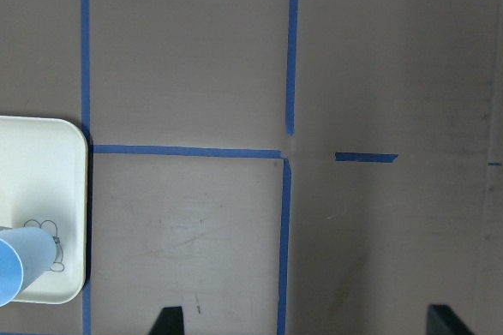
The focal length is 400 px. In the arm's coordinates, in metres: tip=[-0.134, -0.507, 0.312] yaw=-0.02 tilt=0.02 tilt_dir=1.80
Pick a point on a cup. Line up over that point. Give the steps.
Cup: pixel (27, 248)
Going straight down, the gripper lands at: (288, 193)
Offset right in the image ≈ -0.278 m
Offset up in the image ≈ -0.047 m
Image right, in the arm's axes = (cos(yaw), sin(yaw)) = (cos(-0.02), sin(-0.02)) = (1.000, -0.020)
Image up, in the arm's axes = (-sin(yaw), cos(yaw)) = (0.020, 1.000)
Move = offset right × image right + offset up × image up = -0.278 × (1.000, -0.020) + (-0.047) × (0.020, 1.000) = (-0.279, -0.041) m
New position = tip + move = (-0.134, -0.507) + (-0.279, -0.041) = (-0.413, -0.548) m
Length of the move = √((-0.279)² + (-0.041)²) = 0.282 m
Lined up to begin with (within 0.02 m)? 0.282 ≥ 0.02, so no
